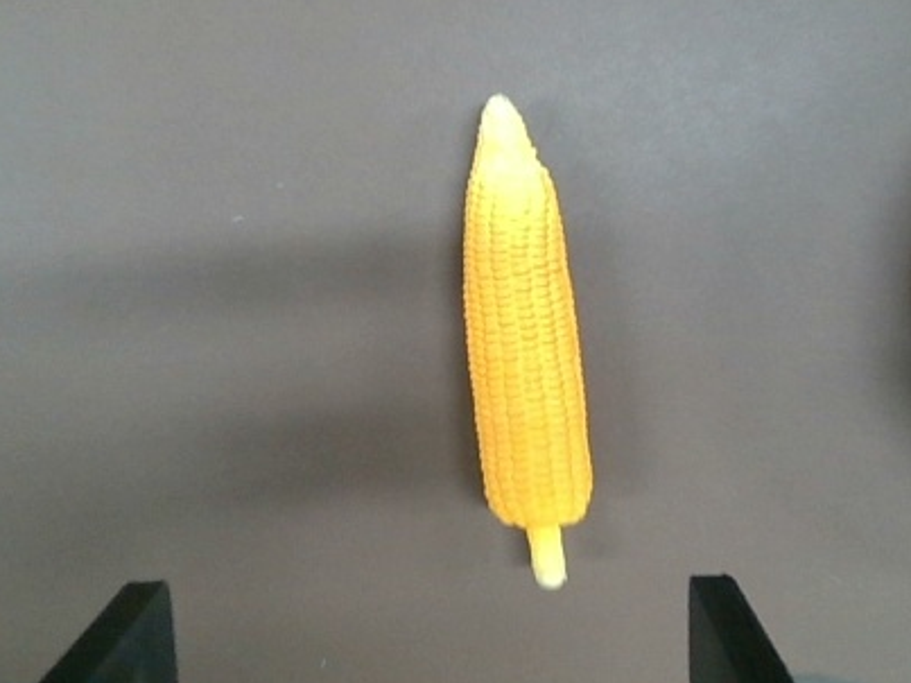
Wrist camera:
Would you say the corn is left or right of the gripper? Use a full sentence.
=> To line up with the corn, the gripper must shift right.
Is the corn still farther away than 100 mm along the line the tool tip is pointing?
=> yes
